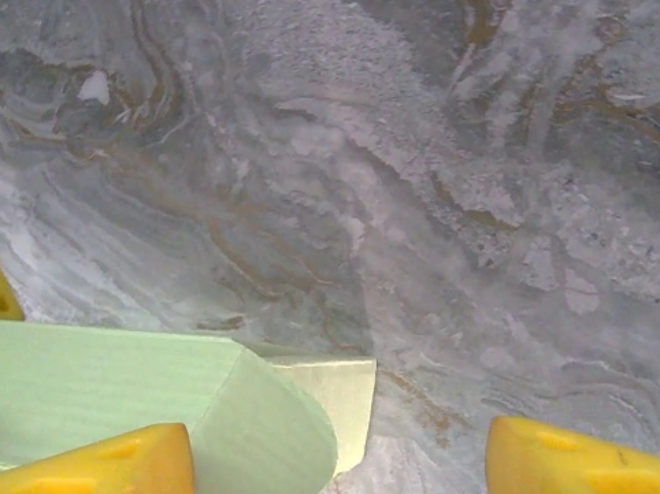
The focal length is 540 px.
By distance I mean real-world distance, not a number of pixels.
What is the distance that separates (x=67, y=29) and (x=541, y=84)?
0.254 meters

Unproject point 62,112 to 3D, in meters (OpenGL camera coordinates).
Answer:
(-0.146, 0.073, -0.291)

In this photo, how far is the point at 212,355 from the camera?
0.113m

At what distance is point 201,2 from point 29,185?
0.136 meters

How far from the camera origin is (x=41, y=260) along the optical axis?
28.1 centimetres

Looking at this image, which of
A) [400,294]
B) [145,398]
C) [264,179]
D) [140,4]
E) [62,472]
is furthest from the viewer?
[140,4]

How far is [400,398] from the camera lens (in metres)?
0.211

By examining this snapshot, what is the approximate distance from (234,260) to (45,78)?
0.537 feet

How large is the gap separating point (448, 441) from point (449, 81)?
14.4 centimetres

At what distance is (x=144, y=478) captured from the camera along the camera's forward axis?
0.075 m

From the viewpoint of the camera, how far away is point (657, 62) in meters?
0.196

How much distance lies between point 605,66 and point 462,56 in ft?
0.181

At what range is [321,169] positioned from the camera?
23.5 cm

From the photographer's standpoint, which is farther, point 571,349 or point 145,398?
point 571,349

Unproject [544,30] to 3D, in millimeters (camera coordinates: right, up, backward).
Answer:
(86, 87, -212)

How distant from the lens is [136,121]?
27.3 cm

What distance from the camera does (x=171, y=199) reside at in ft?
0.850

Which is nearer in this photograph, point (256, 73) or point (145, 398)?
point (145, 398)

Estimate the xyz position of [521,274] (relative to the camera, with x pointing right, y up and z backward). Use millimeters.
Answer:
(72, -10, -202)

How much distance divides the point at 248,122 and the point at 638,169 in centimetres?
16.4

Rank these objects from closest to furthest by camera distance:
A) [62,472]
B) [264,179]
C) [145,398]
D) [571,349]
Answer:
[62,472] < [145,398] < [571,349] < [264,179]

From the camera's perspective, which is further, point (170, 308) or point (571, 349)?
point (170, 308)

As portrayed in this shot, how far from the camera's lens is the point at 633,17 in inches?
7.92
